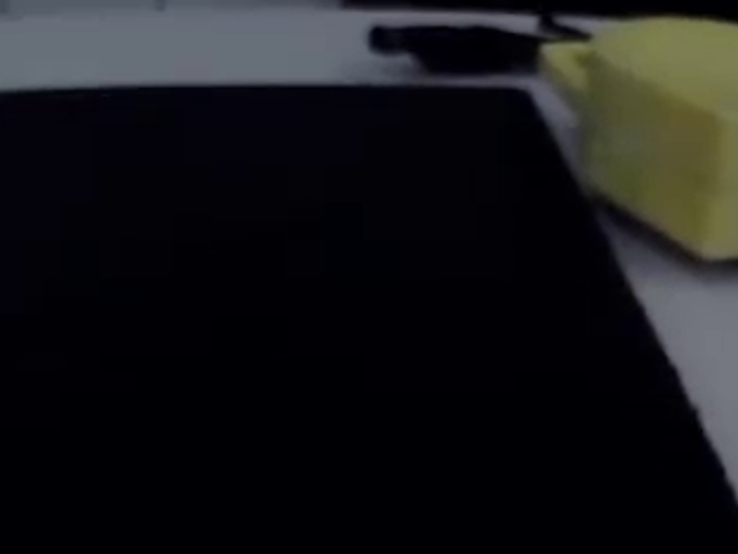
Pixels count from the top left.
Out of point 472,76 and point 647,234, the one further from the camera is point 472,76.
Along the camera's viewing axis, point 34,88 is 86cm out.
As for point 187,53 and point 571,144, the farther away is point 187,53.
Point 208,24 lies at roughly 107cm from the camera.
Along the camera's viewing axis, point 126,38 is 102cm out.
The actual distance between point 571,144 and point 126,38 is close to 40cm.
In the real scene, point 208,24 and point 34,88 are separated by 24cm, point to point.
